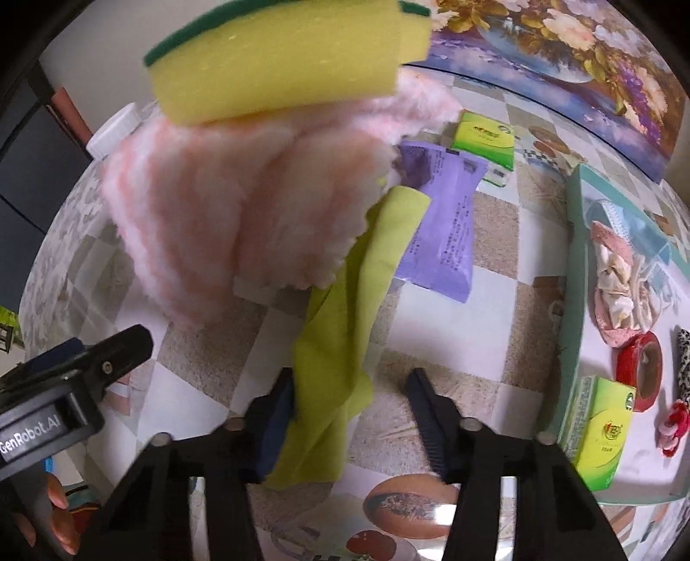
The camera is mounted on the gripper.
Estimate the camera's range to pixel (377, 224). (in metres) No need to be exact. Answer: 0.12 m.
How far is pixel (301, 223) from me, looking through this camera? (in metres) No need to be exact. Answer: 0.07 m.
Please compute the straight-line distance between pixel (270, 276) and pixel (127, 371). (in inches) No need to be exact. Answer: 3 in.
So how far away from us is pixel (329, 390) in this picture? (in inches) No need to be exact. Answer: 4 in.
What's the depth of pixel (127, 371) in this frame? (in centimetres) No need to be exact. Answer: 9 cm.
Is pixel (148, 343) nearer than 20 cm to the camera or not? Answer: Yes.
